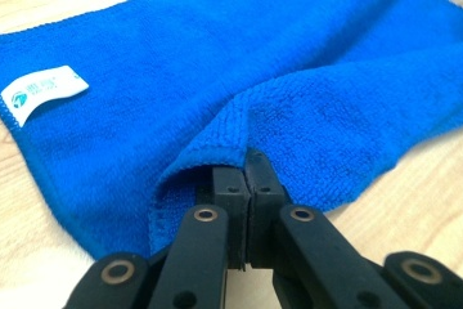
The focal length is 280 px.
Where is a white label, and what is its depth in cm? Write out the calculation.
Location: (44, 90)
Edge pixels: (9, 108), (73, 71)
Size in the image = √((73 - 9)² + (108 - 71)²) = 74 px
True size ≈ 3.4 cm
Distance = focal length · true size / size in the image = 280 · 3.4 / 74 = 12.9 cm
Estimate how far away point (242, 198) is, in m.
0.075
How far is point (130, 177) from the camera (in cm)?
9.7
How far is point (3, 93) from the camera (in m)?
0.126
